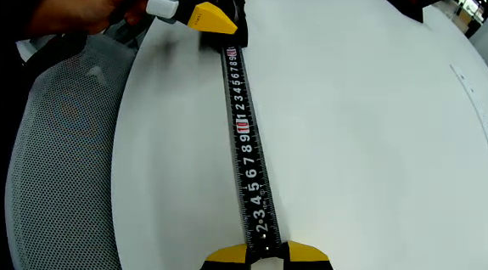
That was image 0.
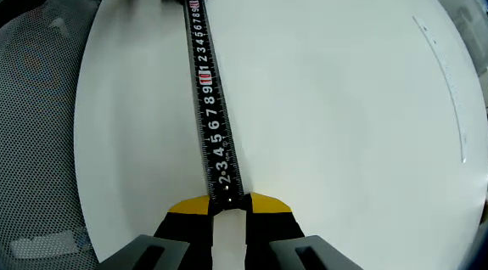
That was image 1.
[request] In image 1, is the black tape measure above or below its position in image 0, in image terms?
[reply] Above.
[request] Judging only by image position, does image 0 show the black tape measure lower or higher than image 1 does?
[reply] Lower.
